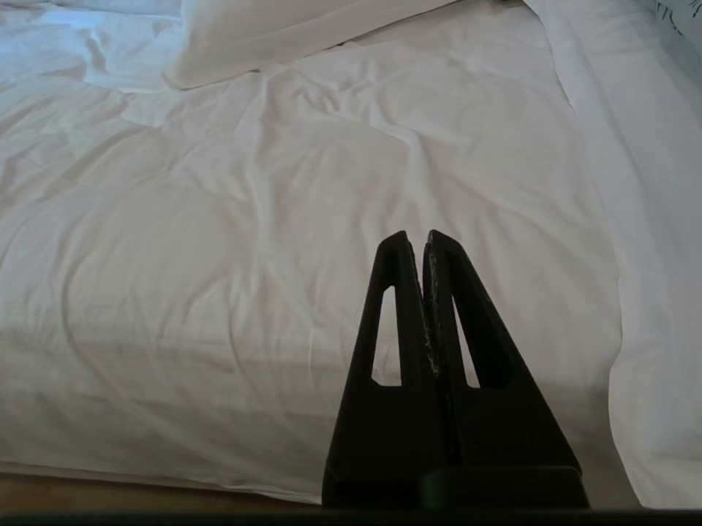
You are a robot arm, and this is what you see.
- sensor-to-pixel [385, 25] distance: 764mm
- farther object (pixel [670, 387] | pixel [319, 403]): Pixel [319, 403]
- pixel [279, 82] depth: 660mm
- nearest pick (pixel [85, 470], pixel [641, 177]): Pixel [641, 177]
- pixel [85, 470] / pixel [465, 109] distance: 602mm
